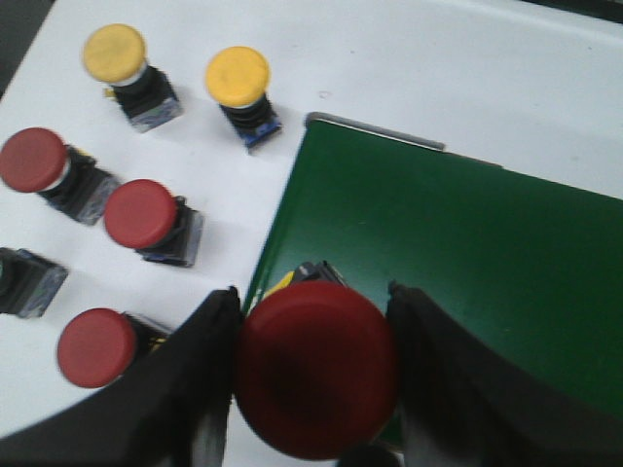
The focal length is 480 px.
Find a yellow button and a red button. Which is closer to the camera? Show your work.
Yellow button: pixel (238, 72), depth ≈ 27.5 cm
Red button: pixel (316, 378), depth ≈ 10.5 cm
Depths: 10.5 < 27.5
Closer: red button
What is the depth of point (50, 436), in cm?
6.1
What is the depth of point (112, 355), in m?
0.237
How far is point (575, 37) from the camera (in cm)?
35.4
